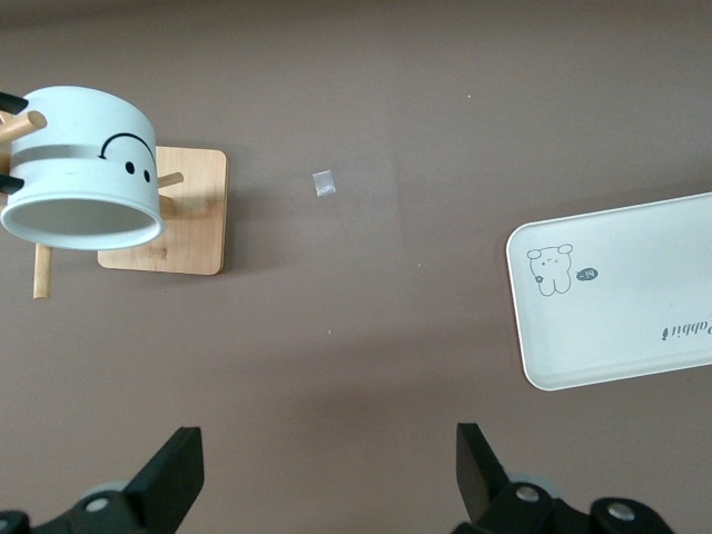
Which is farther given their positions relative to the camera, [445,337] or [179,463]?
[445,337]

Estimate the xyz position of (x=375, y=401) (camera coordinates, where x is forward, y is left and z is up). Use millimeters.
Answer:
(561, -21, -168)

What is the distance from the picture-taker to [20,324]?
557mm

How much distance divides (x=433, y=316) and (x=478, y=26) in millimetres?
375

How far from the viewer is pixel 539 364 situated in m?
0.56

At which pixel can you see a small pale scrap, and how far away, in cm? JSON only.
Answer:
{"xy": [325, 185], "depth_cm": 55.1}

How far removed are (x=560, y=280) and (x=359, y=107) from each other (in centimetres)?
34.2

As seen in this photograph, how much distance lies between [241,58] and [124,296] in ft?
1.12

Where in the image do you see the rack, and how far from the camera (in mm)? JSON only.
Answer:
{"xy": [178, 223], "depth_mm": 543}

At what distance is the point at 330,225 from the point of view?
1.815 feet

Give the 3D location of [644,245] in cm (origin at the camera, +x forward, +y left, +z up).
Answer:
(55.5, -37.1, 3.5)

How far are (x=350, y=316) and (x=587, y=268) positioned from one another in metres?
0.31

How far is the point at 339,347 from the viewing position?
558 mm

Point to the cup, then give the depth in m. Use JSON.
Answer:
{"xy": [83, 168], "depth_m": 0.264}

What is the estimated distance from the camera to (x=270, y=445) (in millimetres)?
562

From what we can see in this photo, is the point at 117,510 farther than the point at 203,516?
No

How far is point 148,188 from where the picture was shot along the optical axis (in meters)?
0.30

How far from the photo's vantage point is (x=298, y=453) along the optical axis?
0.56 meters

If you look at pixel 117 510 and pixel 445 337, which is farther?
pixel 445 337

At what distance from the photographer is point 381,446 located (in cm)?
56.3
